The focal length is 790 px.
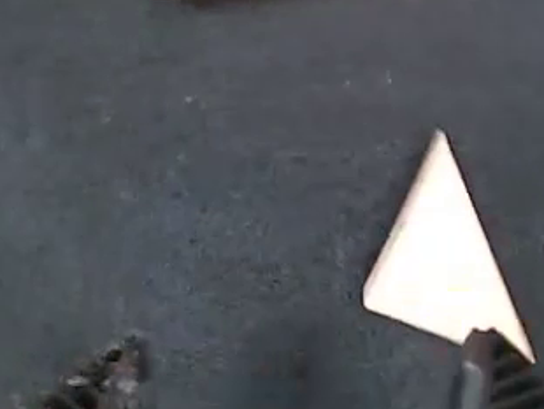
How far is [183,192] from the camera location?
15.4 cm

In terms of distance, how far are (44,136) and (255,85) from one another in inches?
1.62

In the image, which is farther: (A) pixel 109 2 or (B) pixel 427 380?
(B) pixel 427 380

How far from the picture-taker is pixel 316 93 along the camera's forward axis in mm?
145

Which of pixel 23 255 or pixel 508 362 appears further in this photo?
pixel 23 255

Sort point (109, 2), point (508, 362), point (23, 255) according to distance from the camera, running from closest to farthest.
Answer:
point (508, 362), point (109, 2), point (23, 255)

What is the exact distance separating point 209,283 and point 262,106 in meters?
0.039

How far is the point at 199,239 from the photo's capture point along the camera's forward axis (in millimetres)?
158

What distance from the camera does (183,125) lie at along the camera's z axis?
0.148 m

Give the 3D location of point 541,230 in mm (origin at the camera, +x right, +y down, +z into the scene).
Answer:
(51, 5, 156)

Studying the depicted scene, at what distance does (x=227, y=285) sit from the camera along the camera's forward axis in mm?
162

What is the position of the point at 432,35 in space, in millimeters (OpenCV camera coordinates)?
(27, -29, 141)

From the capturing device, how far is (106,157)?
0.151 metres

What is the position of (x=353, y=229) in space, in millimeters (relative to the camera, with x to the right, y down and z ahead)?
(16, 5, 156)

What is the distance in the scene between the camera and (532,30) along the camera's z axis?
140 millimetres

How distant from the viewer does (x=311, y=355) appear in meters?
0.169

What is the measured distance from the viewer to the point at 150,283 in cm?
16.3

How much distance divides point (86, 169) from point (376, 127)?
5.5 cm

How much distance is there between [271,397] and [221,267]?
34mm

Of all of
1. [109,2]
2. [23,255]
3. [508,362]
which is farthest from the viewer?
[23,255]

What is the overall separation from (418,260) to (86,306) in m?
0.069

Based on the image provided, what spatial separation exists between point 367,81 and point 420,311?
50 mm
